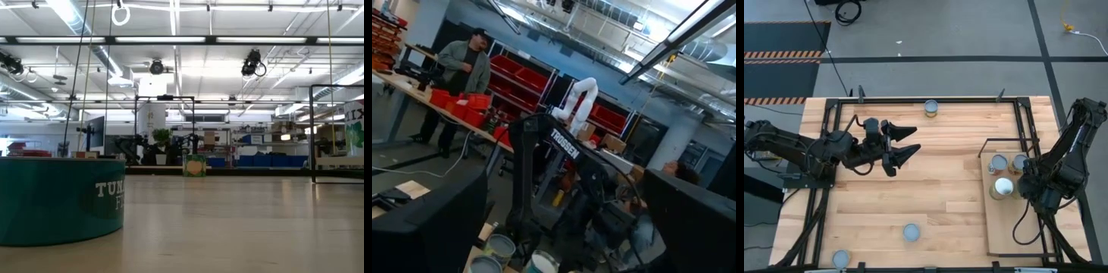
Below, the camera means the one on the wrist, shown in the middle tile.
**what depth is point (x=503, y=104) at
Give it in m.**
about 4.392 metres

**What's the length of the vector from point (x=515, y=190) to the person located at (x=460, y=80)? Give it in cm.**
about 231.7 centimetres

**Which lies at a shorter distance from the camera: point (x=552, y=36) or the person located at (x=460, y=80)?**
the person located at (x=460, y=80)

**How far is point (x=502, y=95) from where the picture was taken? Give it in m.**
about 4.373 metres

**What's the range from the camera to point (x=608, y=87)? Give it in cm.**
about 470.0 centimetres

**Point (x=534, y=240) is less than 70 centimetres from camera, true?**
yes

